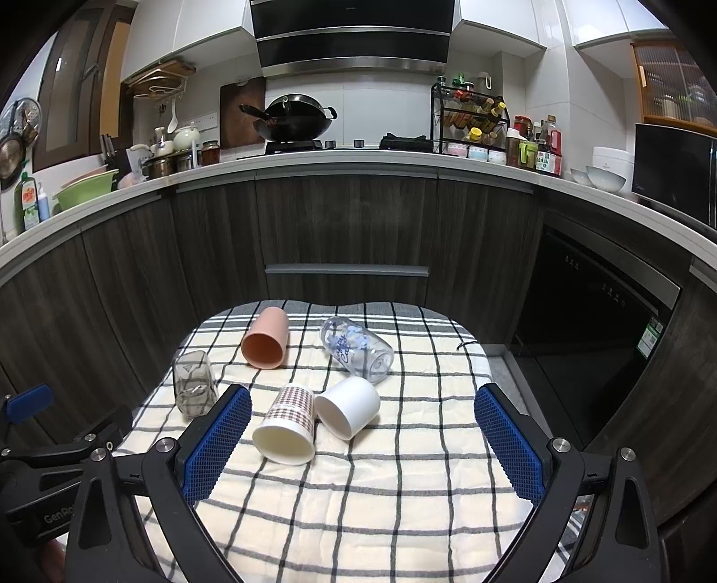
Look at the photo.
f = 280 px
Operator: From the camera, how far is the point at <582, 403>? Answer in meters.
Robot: 0.567 meters
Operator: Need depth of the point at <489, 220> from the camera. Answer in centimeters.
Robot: 84.8 centimeters
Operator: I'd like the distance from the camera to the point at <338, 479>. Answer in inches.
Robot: 11.0 inches
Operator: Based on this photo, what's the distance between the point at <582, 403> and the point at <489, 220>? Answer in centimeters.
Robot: 66.7 centimeters
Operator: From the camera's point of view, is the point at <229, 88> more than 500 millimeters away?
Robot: yes
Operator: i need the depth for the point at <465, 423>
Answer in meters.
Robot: 0.349 meters
